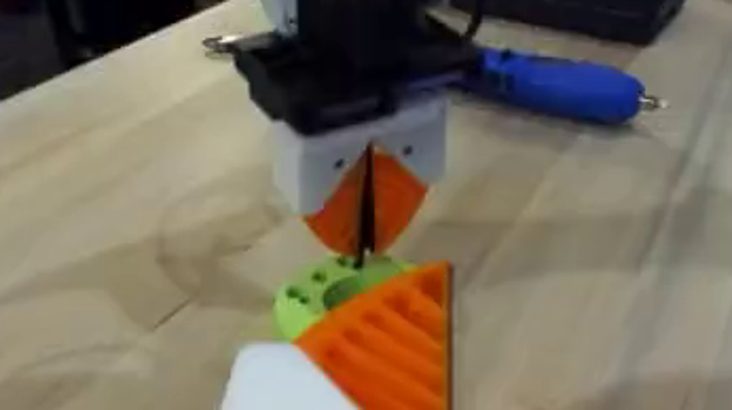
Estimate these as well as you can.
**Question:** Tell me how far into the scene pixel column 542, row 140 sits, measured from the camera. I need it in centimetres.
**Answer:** About 60.8 centimetres.

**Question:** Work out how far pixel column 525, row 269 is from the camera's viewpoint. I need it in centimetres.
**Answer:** About 46.7 centimetres.

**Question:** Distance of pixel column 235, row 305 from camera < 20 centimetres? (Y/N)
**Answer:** N.

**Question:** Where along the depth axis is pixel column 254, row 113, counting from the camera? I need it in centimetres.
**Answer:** About 66.5 centimetres.

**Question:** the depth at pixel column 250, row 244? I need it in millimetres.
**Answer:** About 501 millimetres.

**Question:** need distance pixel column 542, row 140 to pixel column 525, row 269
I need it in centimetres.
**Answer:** About 17.3 centimetres.

